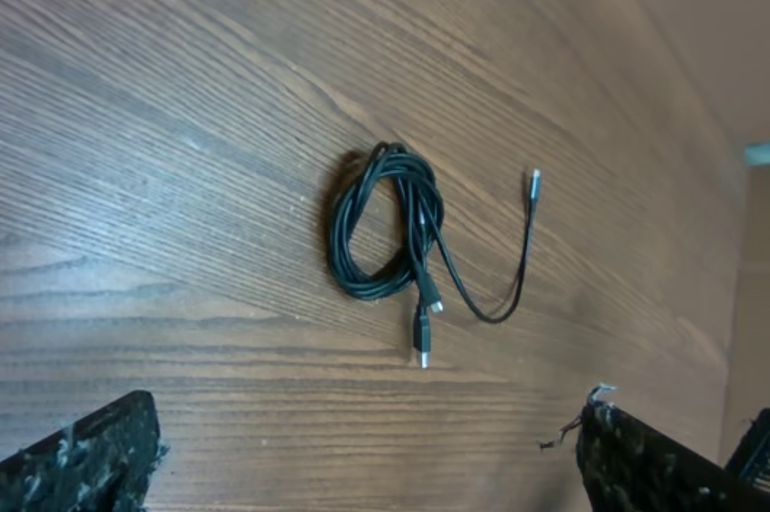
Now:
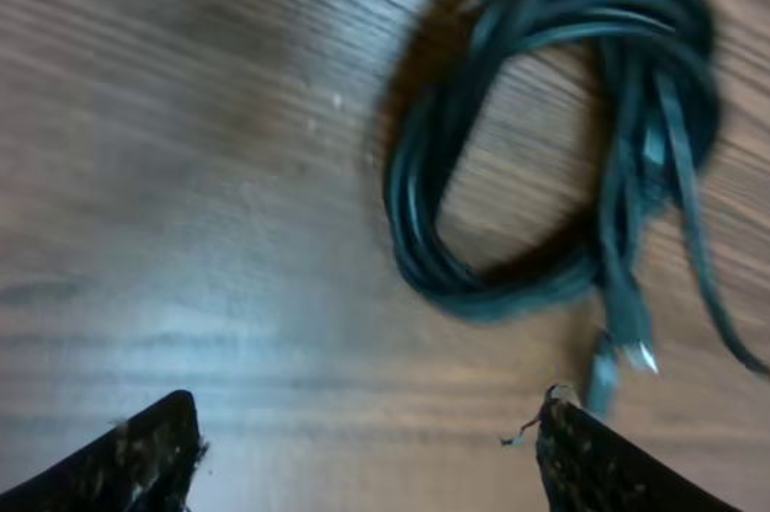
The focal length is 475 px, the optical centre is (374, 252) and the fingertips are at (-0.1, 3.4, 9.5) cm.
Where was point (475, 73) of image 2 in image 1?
[364, 191]
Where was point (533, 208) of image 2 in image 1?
[380, 250]
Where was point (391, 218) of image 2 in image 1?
[330, 254]
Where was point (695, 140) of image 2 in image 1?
[435, 214]
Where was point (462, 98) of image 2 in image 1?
[359, 203]
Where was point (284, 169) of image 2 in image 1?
[280, 228]
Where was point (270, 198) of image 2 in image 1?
[272, 242]
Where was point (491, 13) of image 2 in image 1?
[369, 166]
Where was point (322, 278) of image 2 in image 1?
[294, 281]
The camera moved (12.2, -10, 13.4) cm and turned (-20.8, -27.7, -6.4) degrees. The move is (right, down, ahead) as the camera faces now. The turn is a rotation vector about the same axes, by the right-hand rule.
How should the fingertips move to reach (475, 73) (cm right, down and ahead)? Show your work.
Match in image 1: (364, 191)
Lens distortion: small
Corrected for the turn = (364, 191) rotated by (20.8, 27.7, 6.4) degrees = (651, -13)
Parallax in x = 651 - 475 = 176 px
Pixels from centre = 651 - 374 = 277 px
Depth = (focal length * move right - pixels from centre * move ahead) / parallax = (475 * 12.2 - 277 * 13.4) / 176 = (5795 - 3711.8) / 176 = 2083.2 / 176 = 11.8 cm
Right of the camera = (x - centre x) * depth / focal length = (475 - 374) * 11.8 / 475 = 2.5 cm
Down from the camera = (y - centre y) * depth / focal length = (73 - 252) * 11.8 / 475 = -4.4 cm
Offset = (right, down, depth) - fingertips = (2.5, -4.4, 11.8) - (-0.1, 3.4, 9.5) = (2.6, -7.8, 2.3) cm
Between the fingers? no
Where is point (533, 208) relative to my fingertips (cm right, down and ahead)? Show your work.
Match in image 1: (380, 250)
Lens distortion: small
Corrected for the turn = (380, 250) rotated by (20.8, 27.7, 6.4) degrees = (656, 68)
Parallax in y = 68 - 208 = -140 px
Pixels from centre = 68 - 252 = -184 px
Depth = (focal length * move down - pixels from centre * move ahead) / parallax = (475 * (-10) - (-184) * 13.4) / (-140) = (-4750 - (-2465.6)) / (-140) = -2284.4 / (-140) = 16.3 cm
Right of the camera = (x - centre x) * depth / focal length = (533 - 374) * 16.3 / 475 = 5.5 cm
Down from the camera = (y - centre y) * depth / focal length = (208 - 252) * 16.3 / 475 = -1.5 cm
Offset = (right, down, depth) - fingertips = (5.5, -1.5, 16.3) - (-0.1, 3.4, 9.5) = (5.6, -4.9, 6.8) cm
Between the fingers? no
